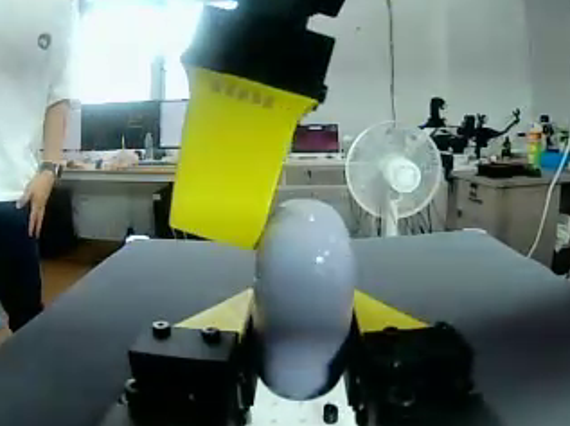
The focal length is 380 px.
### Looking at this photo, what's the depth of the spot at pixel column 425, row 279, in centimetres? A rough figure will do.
50 cm

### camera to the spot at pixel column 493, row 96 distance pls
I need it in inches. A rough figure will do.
107 in

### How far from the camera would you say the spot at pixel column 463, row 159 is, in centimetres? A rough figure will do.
176 cm

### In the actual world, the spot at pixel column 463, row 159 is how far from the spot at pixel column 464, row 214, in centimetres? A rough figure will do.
29 cm

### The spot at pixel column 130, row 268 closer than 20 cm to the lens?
no

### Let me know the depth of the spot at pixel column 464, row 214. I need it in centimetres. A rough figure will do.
171 cm

